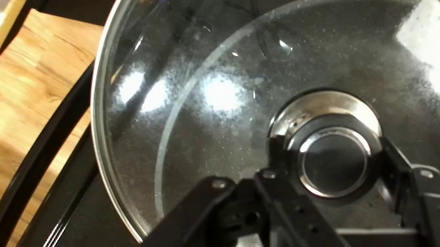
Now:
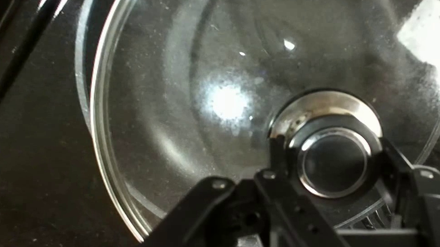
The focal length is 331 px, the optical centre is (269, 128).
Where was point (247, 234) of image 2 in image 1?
on the gripper
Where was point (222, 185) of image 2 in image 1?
on the gripper
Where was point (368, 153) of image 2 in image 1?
moved
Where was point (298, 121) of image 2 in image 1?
moved
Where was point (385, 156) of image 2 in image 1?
on the gripper
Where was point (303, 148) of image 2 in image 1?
moved
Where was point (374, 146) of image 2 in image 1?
moved
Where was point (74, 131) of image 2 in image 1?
hidden
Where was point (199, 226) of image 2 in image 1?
on the gripper
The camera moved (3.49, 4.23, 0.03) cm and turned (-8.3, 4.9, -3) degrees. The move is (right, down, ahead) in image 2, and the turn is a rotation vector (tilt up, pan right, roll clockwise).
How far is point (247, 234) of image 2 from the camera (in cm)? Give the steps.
Match in image 1: it moves with the camera, so can't triangulate
Depth ≈ 12.1 cm
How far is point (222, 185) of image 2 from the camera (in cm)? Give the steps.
Match in image 1: it moves with the camera, so can't triangulate
Depth ≈ 11.8 cm
